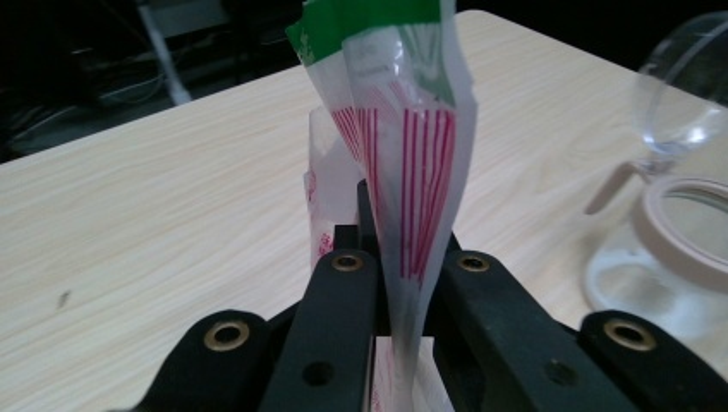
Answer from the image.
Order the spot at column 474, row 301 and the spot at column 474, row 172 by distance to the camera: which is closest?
The spot at column 474, row 301.
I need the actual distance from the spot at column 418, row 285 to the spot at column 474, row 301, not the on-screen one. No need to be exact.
About 13 mm.
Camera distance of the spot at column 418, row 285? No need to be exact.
About 76 mm.
